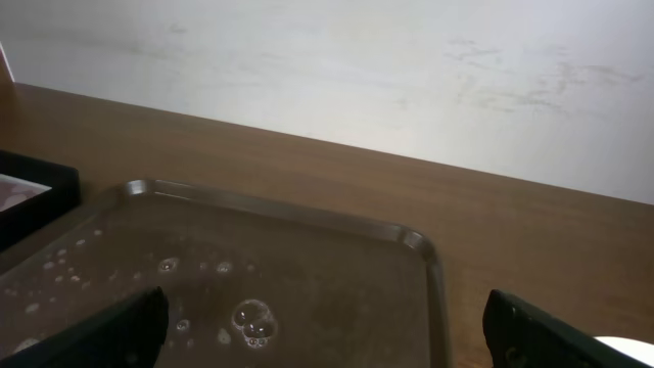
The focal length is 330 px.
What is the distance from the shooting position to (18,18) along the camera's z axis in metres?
0.766

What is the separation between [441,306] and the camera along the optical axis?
0.299 metres

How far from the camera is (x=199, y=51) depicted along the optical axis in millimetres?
659

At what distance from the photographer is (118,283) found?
306 mm

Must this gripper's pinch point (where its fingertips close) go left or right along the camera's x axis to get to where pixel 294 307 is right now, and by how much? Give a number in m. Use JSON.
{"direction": "left", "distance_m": 0.026}

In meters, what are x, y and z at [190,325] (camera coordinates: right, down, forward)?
(-0.111, 0.118, 0.273)

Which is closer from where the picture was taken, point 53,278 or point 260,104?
point 53,278

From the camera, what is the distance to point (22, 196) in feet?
1.344

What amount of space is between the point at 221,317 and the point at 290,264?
88 millimetres

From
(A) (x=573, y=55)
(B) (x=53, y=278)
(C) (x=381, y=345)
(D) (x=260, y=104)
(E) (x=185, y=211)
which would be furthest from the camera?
(D) (x=260, y=104)

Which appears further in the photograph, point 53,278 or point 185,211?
point 185,211

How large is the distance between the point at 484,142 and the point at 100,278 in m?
0.573

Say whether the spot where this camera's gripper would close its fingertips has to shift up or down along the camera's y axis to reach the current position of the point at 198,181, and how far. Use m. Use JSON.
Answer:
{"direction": "up", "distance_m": 0.037}

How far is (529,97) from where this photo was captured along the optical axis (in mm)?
514

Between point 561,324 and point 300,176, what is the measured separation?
46.4 cm

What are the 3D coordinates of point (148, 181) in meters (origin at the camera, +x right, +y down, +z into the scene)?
(-0.236, -0.002, 0.445)

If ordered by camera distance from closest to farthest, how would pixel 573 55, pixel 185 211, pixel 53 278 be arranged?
1. pixel 53 278
2. pixel 185 211
3. pixel 573 55

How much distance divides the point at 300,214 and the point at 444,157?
321 millimetres

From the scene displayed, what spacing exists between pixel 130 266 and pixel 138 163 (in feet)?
0.813

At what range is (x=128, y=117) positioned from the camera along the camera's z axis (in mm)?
696

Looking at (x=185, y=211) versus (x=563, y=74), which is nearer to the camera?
(x=185, y=211)

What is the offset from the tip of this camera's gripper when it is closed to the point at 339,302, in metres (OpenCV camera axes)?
(0.015, 0.076, 0.212)

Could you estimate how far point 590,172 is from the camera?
0.534 m

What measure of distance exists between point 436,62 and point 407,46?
0.055 metres

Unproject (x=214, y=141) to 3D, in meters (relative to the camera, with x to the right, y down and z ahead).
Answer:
(-0.205, -0.077, 0.617)

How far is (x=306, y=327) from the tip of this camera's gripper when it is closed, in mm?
206

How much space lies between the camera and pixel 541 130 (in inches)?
20.86
